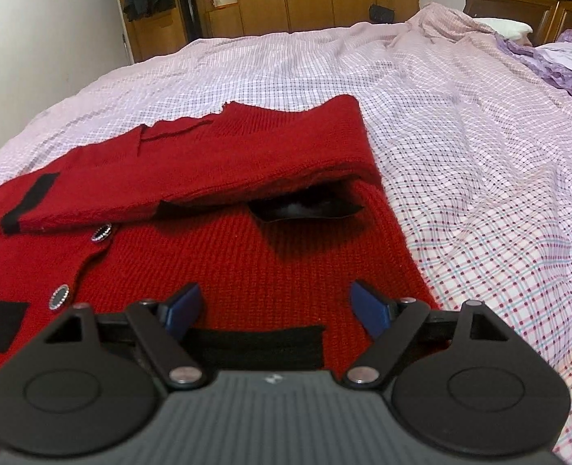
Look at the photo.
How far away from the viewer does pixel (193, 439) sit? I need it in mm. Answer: Roughly 40 mm.
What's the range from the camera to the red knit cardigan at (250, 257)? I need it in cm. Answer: 17.3 cm or so.
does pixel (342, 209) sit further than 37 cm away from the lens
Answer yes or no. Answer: no
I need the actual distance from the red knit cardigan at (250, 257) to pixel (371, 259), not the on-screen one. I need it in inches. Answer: They're about 2.7 in apart.
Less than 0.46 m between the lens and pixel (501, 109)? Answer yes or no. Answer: yes
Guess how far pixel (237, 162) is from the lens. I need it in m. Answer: 0.222 m from the camera.
